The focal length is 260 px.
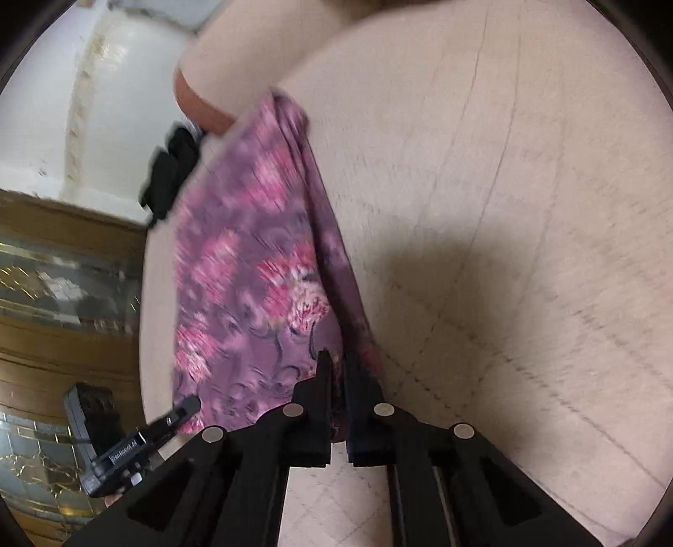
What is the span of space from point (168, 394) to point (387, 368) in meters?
0.468

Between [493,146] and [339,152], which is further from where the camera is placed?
[339,152]

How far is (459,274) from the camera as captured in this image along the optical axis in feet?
0.397

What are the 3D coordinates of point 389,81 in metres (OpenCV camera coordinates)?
(0.054, -0.193, 0.179)

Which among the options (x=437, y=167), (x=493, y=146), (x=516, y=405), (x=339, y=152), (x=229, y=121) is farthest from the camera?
(x=229, y=121)

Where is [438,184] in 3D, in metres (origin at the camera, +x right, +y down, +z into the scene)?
(0.064, -0.062, 0.136)

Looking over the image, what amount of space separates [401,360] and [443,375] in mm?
25

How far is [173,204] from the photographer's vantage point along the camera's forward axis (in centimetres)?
53.5

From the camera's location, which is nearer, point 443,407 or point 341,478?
point 443,407

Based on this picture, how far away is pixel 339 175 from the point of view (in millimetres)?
195

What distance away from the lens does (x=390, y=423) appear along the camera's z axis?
2.71 inches

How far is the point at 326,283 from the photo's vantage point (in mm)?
159

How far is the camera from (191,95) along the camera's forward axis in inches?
14.75

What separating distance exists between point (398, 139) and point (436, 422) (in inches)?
7.25

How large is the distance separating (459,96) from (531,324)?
158 mm

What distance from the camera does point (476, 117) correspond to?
0.120 metres

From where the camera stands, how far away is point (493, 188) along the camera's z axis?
112mm

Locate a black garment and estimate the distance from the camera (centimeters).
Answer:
(168, 177), 49.2 centimeters
